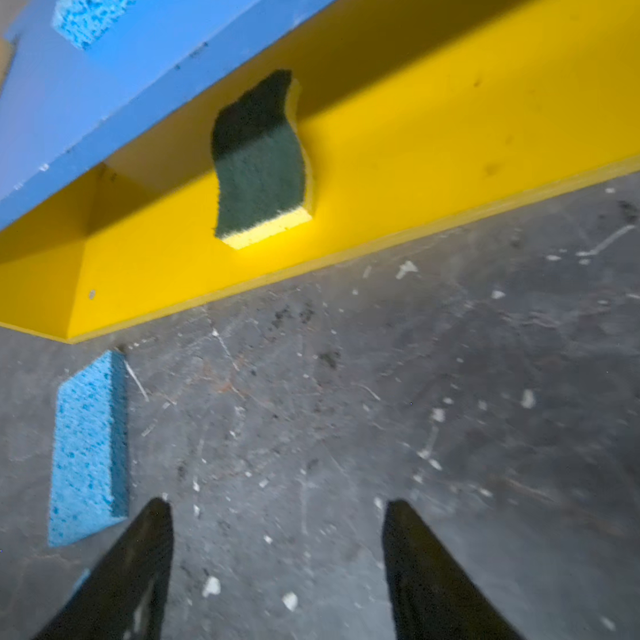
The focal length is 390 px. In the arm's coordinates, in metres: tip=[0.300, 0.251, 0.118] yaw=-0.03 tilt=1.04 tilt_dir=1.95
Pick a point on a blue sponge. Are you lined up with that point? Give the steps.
Blue sponge: at (90, 504)
Where the gripper would land if it went straight down: (408, 503)
Offset right in the picture: about -0.228 m
Offset up in the picture: about -0.001 m
Picture right, in the arm's axes = (cos(yaw), sin(yaw)) = (cos(-0.03), sin(-0.03)) = (1.000, -0.030)
Picture up, in the arm's axes = (-sin(yaw), cos(yaw)) = (0.030, 1.000)
Move = offset right * picture right + offset up * picture up = -0.228 * (1.000, -0.030) + (-0.001) * (0.030, 1.000) = (-0.228, 0.006) m
Target = tip + move = (0.300, 0.251) + (-0.228, 0.006) = (0.072, 0.257) m
Distance to move = sqrt((-0.228)^2 + 0.006^2) = 0.228 m
Lined up (within 0.02 m)? 0.228 >= 0.02, so no
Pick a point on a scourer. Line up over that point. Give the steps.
Scourer: at (262, 166)
Where the gripper would land if it went straight down: (408, 503)
Offset right in the picture: about -0.053 m
Offset up in the picture: about 0.182 m
Picture right, in the arm's axes = (cos(yaw), sin(yaw)) = (cos(-0.03), sin(-0.03)) = (1.000, -0.030)
Picture up, in the arm's axes = (-sin(yaw), cos(yaw)) = (0.030, 1.000)
Move = offset right * picture right + offset up * picture up = -0.053 * (1.000, -0.030) + 0.182 * (0.030, 1.000) = (-0.048, 0.184) m
Target = tip + move = (0.300, 0.251) + (-0.048, 0.184) = (0.252, 0.435) m
Distance to move = sqrt((-0.048)^2 + 0.184^2) = 0.190 m
Lined up to begin with (within 0.02 m)? 0.190 >= 0.02, so no
